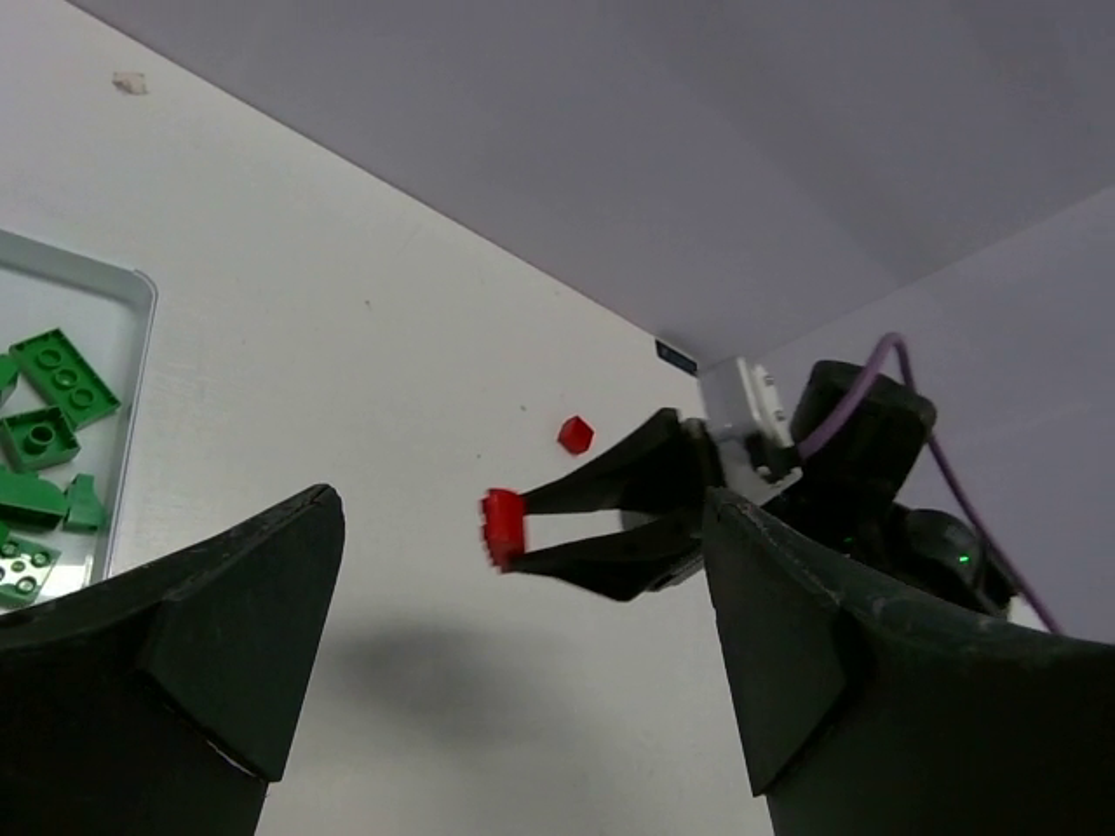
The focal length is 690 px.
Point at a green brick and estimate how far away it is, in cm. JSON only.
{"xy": [47, 357], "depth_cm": 44.7}
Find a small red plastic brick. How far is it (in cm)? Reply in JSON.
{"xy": [500, 509], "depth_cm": 38.6}
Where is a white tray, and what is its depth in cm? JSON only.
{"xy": [53, 288], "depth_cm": 47.1}
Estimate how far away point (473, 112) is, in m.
0.68
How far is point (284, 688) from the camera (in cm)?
11.7
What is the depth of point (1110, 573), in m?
0.70
